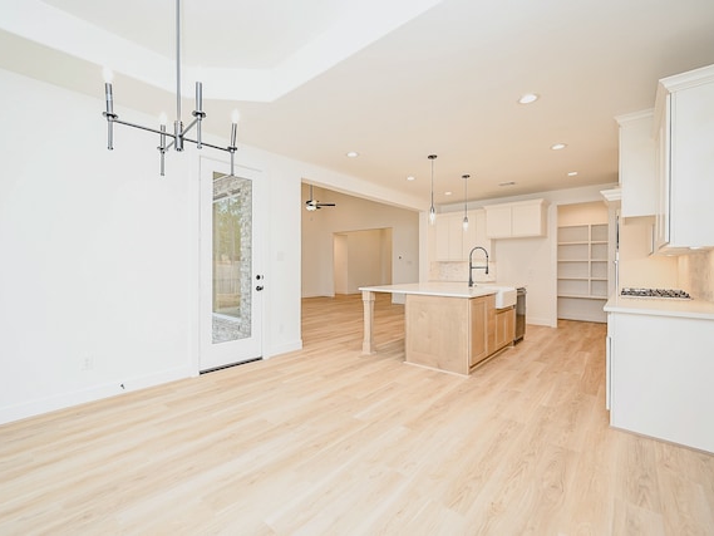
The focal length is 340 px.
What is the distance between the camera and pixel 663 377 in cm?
227

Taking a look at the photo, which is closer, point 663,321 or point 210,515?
point 210,515

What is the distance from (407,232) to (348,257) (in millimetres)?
3242

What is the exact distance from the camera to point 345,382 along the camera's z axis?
3349 millimetres

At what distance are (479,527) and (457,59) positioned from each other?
2738 millimetres

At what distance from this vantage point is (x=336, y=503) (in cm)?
165

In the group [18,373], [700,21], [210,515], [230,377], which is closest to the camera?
[210,515]

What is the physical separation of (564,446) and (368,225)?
8.57 meters

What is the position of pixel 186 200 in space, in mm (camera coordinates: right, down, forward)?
(-1788, -707, 3476)

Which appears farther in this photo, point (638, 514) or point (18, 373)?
point (18, 373)

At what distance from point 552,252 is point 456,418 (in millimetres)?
5104

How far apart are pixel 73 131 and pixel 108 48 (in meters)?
0.76

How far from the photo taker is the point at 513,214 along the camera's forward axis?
6.49 m

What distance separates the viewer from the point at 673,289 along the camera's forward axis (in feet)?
12.6

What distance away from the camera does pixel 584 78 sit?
2.63 metres

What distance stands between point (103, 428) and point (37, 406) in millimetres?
694

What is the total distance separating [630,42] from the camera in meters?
2.21

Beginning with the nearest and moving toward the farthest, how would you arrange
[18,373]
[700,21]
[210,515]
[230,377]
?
[210,515] → [700,21] → [18,373] → [230,377]

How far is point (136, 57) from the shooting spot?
2.59m

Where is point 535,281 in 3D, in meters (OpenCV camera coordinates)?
(3.46, 0.27, 6.70)

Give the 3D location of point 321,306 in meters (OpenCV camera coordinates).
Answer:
(-0.97, 1.05, 9.11)

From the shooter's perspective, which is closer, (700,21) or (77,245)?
(700,21)

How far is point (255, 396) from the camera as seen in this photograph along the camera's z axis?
2.98 m
